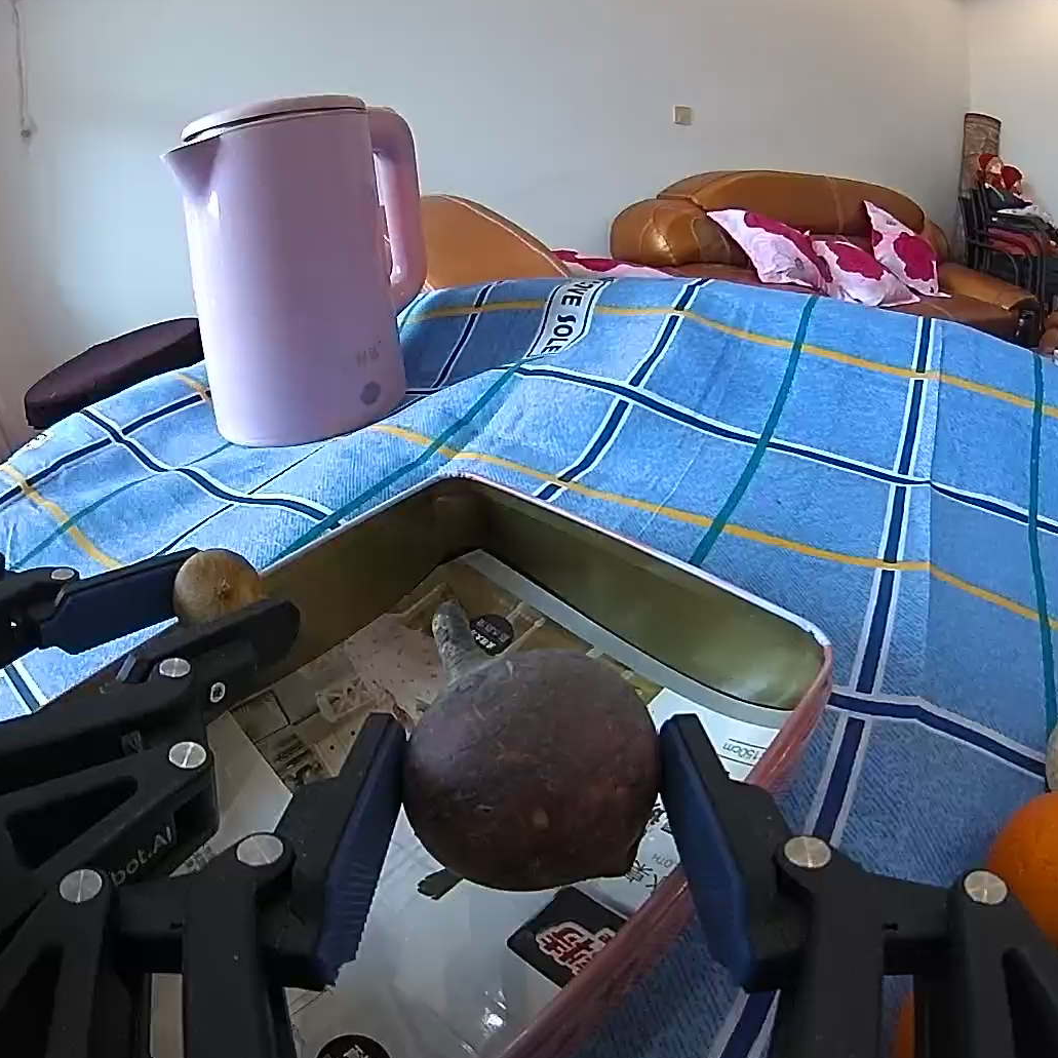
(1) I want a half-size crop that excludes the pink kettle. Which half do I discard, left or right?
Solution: Left.
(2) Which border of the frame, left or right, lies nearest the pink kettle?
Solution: Left.
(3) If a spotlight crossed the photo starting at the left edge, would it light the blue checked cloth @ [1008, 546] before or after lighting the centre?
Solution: After.
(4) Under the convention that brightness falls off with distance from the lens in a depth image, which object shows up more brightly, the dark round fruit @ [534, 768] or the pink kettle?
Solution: The dark round fruit.
